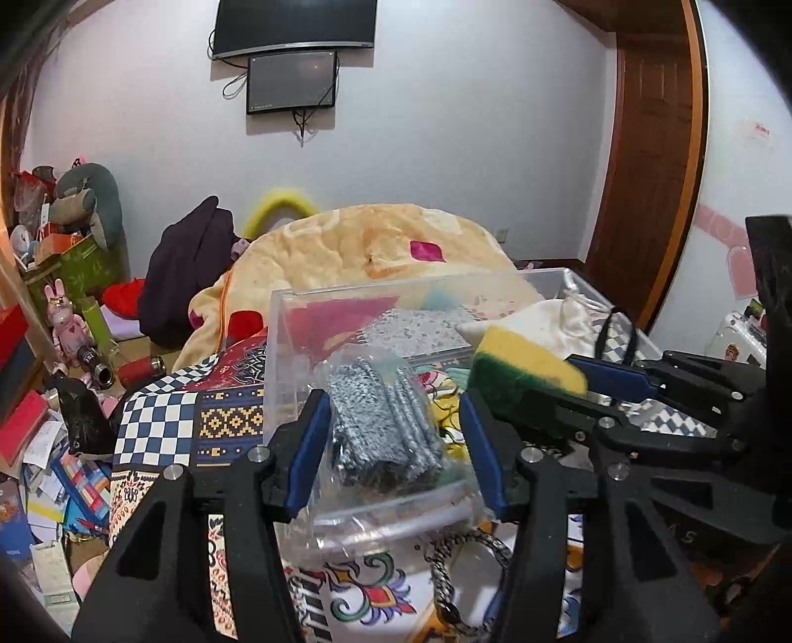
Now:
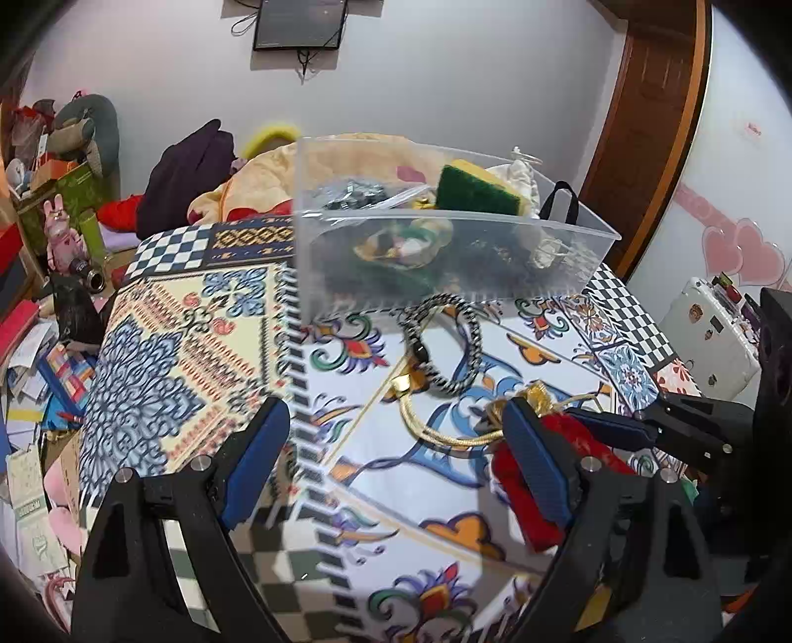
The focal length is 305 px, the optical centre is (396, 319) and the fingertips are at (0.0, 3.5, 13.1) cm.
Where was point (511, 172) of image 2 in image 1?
[564, 319]
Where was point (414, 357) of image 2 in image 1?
[443, 618]
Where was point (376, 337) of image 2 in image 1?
[401, 580]
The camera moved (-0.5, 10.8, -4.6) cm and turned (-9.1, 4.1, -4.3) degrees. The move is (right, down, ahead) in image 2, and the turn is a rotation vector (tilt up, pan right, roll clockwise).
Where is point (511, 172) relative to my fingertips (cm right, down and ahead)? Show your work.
Same point in image 1: (564, 319)
Lens distortion: too large to triangulate
Depth by eye ≈ 22.6 cm
Right of the camera ≈ 9.8 cm
Down from the camera ≈ -12.6 cm
From the fingertips = (right, down, depth) - fingertips = (9.8, -12.6, 22.6) - (0.0, 3.5, 13.1) = (9.8, -16.1, 9.5) cm
Between the fingers? no
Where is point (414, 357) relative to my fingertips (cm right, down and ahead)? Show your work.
Same point in image 1: (443, 618)
Lens distortion: too large to triangulate
Depth by eye ≈ 17.6 cm
Right of the camera = (x - centre x) × depth / focal length = (414 - 396) × 17.6 / 305 = 1.0 cm
Down from the camera = (y - centre y) × depth / focal length = (357 - 319) × 17.6 / 305 = 2.2 cm
From the fingertips = (right, down, depth) - fingertips = (1.0, 2.2, 17.6) - (0.0, 3.5, 13.1) = (1.0, -1.3, 4.5) cm
Between the fingers? no
